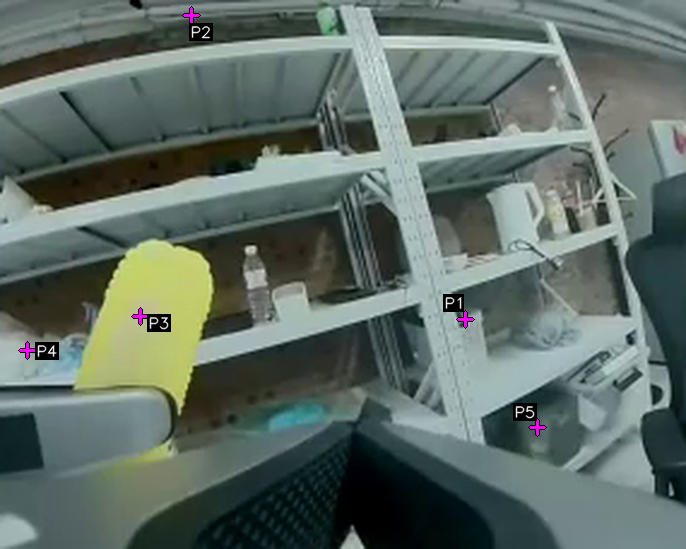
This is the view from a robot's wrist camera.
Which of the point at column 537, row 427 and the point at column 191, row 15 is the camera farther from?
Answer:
Checking the point at column 537, row 427 against the point at column 191, row 15, the farther from the camera turns out to be the point at column 191, row 15.
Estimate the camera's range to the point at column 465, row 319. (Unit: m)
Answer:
The distance between the lens and the point at column 465, row 319 is 1.4 m.
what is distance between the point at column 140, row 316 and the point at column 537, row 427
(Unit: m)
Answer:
In the real scene, the point at column 140, row 316 and the point at column 537, row 427 are separated by 1.4 m, point to point.
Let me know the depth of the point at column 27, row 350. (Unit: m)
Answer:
The point at column 27, row 350 has a depth from the camera of 0.9 m.
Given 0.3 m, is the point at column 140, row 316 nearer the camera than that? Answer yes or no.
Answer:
Yes.
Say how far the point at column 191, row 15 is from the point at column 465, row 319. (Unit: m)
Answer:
The Euclidean distance from the point at column 191, row 15 to the point at column 465, row 319 measures 1.8 m.
